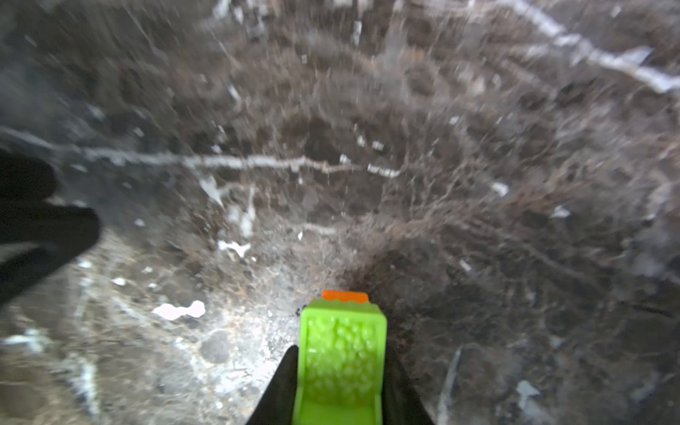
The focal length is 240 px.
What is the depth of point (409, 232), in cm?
12.4
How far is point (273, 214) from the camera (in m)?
0.13
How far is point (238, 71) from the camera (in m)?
0.14
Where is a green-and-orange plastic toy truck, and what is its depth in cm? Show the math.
Position in the image: (343, 329)
Edge pixels: (298, 357), (384, 361)
Size in the image = sqrt((384 - 298)**2 + (361 - 357)**2) = 86 px
Physical size ~ 2.5 cm
Distance = focal length * physical size / size in the image = 240 * 2.5 / 86 = 7.0 cm
